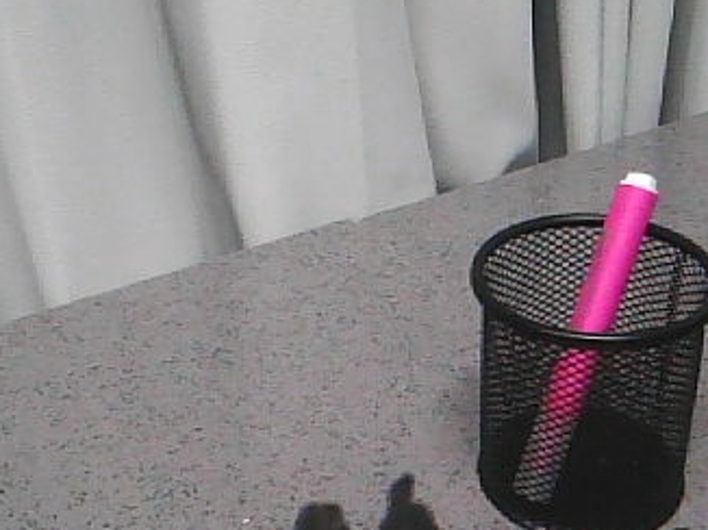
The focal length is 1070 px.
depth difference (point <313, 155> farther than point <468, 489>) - 0.169 metres
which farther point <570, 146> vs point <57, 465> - point <570, 146>
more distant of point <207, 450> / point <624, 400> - point <207, 450>
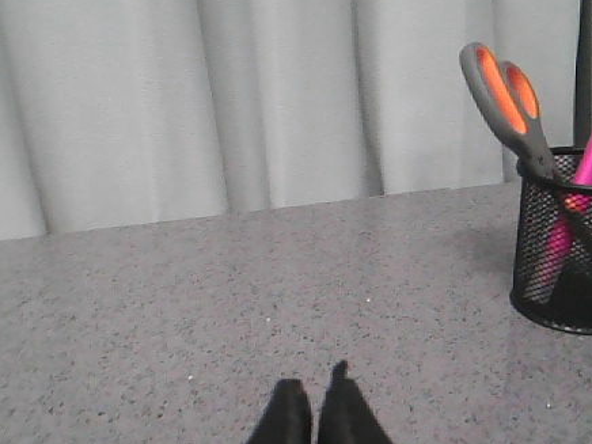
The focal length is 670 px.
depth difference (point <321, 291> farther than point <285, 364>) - 0.084 metres
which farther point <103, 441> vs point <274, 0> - point <274, 0>
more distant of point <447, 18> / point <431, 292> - point <447, 18>
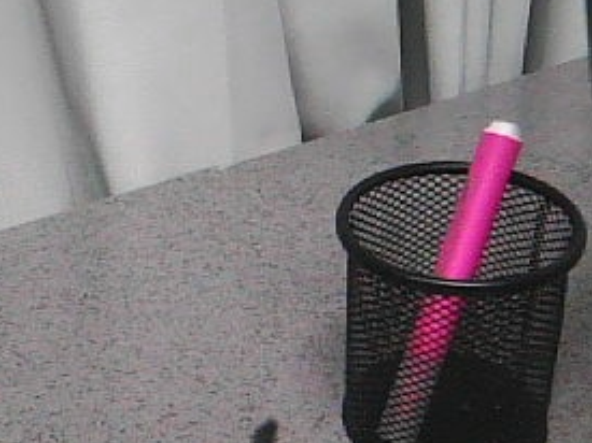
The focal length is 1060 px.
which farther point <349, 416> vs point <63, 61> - point <63, 61>
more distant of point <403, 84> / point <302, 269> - point <403, 84>
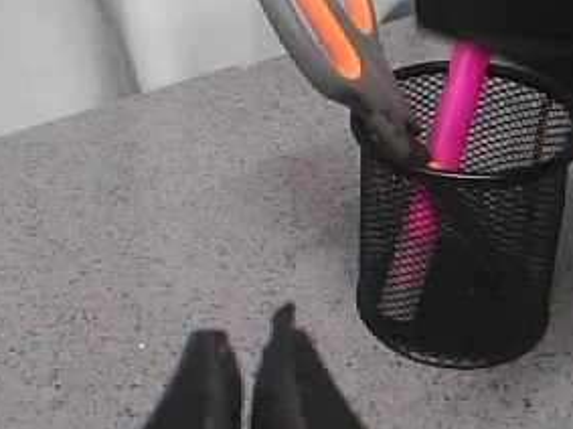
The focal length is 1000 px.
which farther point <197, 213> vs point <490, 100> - point <197, 213>
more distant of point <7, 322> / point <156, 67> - point <156, 67>
